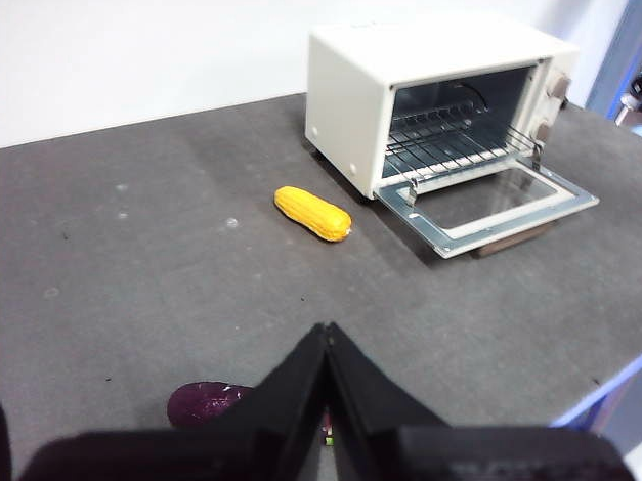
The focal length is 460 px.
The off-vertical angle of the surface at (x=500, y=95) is 4 deg.
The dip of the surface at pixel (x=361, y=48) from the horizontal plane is 3 deg.
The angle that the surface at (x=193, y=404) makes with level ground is 27 deg.
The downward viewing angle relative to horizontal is 41 deg.
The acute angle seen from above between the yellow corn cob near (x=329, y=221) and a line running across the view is 41 deg.
